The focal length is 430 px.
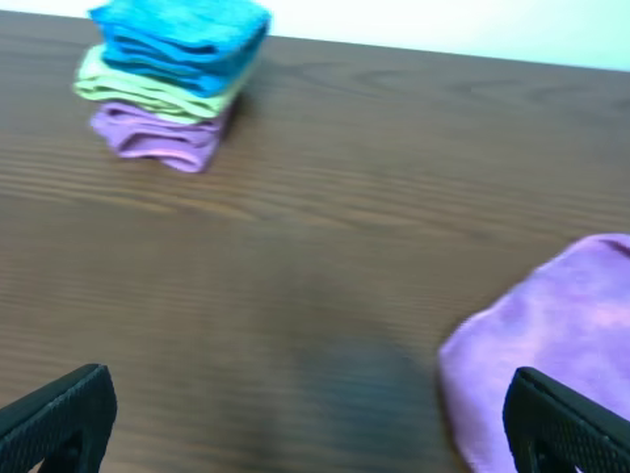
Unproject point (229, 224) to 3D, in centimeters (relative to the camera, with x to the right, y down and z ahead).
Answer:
(-6.3, -0.9, 31.2)

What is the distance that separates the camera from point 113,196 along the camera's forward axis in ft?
1.052

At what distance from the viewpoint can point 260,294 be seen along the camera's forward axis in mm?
271

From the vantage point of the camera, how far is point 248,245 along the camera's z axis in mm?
299

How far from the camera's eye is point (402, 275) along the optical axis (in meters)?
0.293

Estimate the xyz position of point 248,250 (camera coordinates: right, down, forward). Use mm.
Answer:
(-46, 10, 296)

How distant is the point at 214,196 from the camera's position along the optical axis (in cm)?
33.1

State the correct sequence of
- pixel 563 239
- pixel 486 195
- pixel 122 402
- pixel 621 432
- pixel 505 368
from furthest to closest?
pixel 486 195
pixel 563 239
pixel 505 368
pixel 122 402
pixel 621 432

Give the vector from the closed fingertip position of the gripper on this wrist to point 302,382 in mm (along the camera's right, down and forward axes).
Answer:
(-4, 46, 138)

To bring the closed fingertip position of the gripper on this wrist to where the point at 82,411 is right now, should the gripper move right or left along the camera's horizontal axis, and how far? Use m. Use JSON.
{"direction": "left", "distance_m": 0.043}

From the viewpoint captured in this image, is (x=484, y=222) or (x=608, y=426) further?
(x=484, y=222)

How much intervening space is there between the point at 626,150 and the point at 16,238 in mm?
551

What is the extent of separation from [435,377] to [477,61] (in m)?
0.466

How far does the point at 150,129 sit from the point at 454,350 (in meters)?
0.274

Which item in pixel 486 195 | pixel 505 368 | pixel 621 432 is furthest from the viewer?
pixel 486 195

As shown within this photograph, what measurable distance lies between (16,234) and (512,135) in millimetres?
443

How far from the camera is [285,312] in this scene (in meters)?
0.264

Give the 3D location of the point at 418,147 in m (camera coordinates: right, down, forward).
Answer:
(0.097, -0.084, 0.404)

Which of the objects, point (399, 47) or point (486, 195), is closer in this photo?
point (486, 195)

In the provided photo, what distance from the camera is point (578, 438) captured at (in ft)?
0.234

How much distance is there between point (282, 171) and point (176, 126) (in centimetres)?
9.2

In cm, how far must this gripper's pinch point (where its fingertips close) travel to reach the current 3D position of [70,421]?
4.6

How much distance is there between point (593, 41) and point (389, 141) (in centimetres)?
38.9

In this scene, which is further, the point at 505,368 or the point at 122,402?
the point at 505,368

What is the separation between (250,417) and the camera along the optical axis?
0.218 metres

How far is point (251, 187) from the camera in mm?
343

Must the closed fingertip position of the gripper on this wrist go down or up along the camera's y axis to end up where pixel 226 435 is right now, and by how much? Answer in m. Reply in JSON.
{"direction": "down", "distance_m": 0.065}
